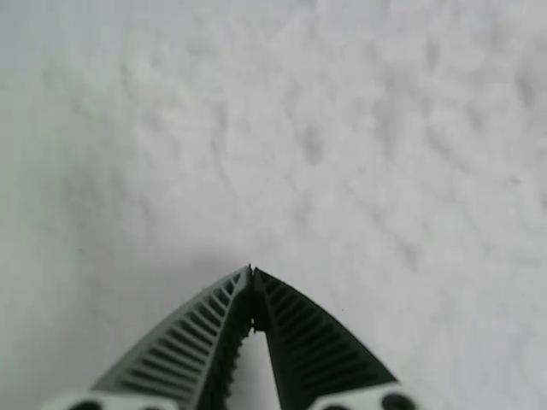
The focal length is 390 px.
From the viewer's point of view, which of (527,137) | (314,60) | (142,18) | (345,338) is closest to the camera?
(345,338)

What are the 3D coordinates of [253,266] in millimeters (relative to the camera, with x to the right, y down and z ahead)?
(-8, 23, 143)

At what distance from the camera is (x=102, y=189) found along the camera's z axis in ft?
0.531

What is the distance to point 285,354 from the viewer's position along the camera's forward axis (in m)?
0.094

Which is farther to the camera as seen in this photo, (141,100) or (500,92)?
(141,100)

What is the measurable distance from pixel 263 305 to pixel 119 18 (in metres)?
0.148

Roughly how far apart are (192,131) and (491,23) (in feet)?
0.398

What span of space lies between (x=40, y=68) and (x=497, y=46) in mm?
195

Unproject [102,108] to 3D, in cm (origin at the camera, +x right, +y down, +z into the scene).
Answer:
(-7.5, -4.2, 17.0)

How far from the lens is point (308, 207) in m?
0.144

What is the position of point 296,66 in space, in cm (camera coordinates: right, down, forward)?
(0.9, -5.6, 15.6)

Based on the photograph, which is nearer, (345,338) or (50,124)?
(345,338)

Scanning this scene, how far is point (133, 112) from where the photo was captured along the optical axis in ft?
0.546

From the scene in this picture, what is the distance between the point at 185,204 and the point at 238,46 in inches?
2.76

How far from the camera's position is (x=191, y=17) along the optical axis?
0.559 feet

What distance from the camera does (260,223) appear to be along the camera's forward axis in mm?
146

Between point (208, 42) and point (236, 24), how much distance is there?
0.047ft

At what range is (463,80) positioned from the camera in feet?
0.465

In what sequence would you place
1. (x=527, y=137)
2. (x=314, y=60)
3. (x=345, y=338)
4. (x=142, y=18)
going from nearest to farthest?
(x=345, y=338) < (x=527, y=137) < (x=314, y=60) < (x=142, y=18)

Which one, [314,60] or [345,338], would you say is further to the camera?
[314,60]

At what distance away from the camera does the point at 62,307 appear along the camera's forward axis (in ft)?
0.508

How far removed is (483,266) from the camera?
0.129 meters

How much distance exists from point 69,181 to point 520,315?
178 millimetres
